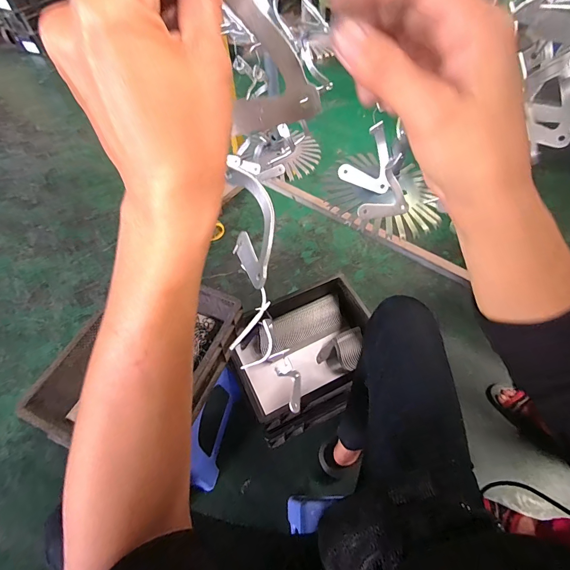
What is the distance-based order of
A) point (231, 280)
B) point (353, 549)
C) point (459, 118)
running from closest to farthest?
point (459, 118)
point (353, 549)
point (231, 280)

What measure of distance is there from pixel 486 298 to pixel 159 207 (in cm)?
22.9

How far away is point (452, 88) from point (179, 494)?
0.268 metres

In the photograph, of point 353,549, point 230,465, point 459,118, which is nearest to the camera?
point 459,118

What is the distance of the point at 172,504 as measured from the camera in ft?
0.689

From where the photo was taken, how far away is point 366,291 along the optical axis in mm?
1154

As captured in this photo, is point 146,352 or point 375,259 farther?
point 375,259

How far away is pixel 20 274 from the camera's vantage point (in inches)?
46.42

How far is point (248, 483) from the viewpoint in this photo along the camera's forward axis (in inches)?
32.80

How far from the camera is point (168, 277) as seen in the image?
15.9 centimetres

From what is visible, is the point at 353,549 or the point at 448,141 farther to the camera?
the point at 353,549

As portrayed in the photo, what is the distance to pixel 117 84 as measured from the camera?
0.412 ft

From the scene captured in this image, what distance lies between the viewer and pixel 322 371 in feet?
2.801

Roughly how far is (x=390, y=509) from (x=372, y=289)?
2.775ft

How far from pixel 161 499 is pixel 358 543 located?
0.253 m

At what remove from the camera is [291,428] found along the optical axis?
0.804 meters

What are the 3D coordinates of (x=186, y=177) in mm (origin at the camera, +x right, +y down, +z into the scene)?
(-42, -45, 146)

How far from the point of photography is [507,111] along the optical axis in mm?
153

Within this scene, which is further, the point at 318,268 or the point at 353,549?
the point at 318,268

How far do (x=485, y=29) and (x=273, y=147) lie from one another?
72.8cm

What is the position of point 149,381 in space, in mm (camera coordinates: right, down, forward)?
(-68, 49, 173)

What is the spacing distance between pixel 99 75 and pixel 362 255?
1.122 metres

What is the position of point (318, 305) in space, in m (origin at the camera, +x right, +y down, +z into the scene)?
(0.087, 0.055, 0.897)
